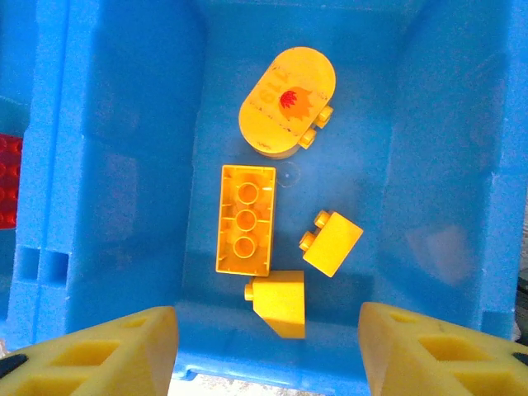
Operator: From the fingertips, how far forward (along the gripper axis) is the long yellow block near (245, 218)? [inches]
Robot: Approx. 3.9 in
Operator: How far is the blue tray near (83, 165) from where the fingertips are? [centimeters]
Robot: Approx. 8.0 cm
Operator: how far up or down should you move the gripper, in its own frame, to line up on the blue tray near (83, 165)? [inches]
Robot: Up by 1.4 in
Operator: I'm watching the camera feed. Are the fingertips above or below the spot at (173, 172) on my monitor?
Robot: Below
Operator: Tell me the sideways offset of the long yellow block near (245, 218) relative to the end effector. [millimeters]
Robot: Left by 12 mm
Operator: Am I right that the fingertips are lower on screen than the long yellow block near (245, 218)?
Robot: Yes
